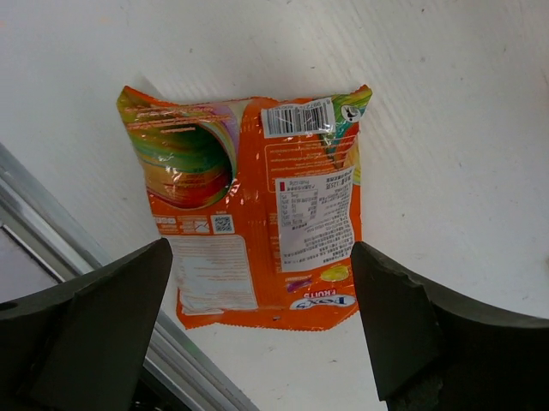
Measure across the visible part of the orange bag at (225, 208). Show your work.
Physical size ≈ 12.3 cm
Opposite edges: (151, 208), (360, 208)
Size in pixels = 360 − 151 = 209 px
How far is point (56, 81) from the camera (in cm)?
19.5
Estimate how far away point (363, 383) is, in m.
0.276
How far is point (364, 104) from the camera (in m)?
0.175
